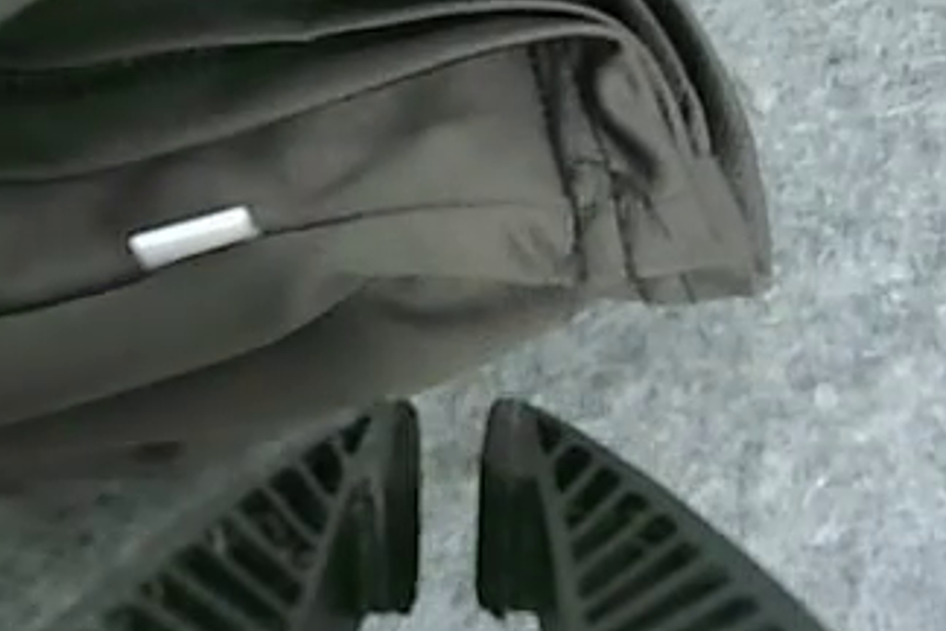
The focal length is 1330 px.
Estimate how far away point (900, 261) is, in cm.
21.0
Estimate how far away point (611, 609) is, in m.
0.101
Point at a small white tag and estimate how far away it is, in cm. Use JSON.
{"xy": [188, 235], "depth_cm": 14.9}
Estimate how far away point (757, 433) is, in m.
0.204
